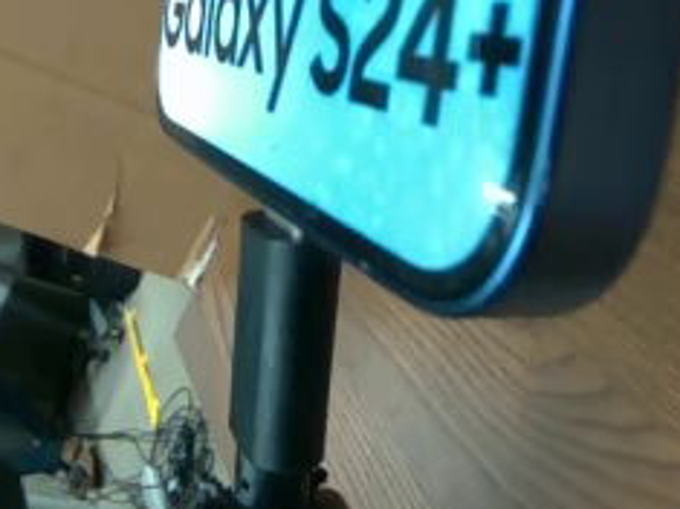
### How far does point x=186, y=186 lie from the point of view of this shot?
91.5 centimetres

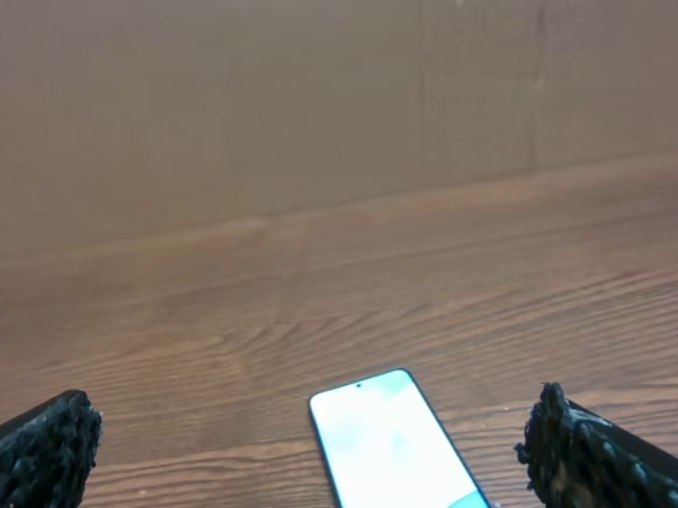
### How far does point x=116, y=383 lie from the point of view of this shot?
36.6 centimetres

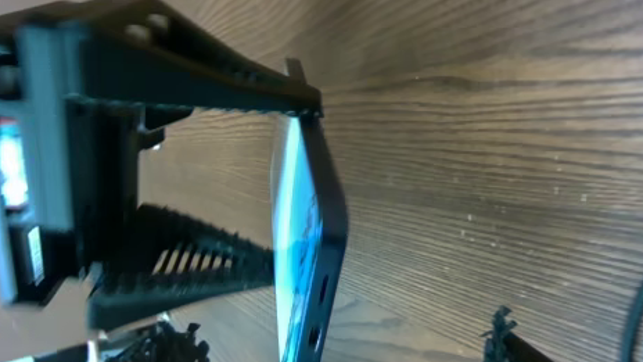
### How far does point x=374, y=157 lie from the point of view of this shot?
30.9 centimetres

